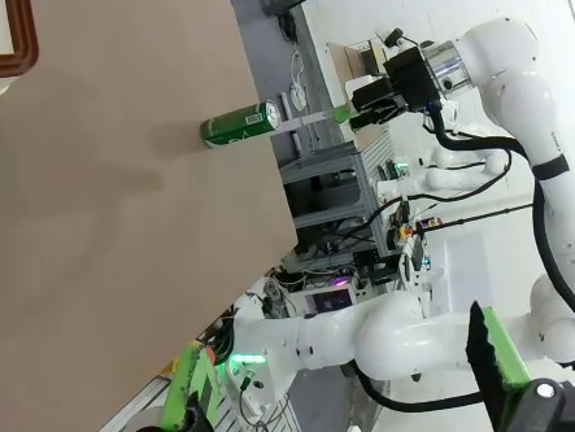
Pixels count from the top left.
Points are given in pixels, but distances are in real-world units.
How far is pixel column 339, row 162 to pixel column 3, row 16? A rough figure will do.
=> approx. 2.5 metres
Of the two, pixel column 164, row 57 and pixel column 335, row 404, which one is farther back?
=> pixel column 335, row 404
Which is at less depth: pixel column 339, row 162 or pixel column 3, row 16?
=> pixel column 3, row 16
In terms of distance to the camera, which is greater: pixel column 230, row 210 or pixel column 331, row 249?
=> pixel column 331, row 249
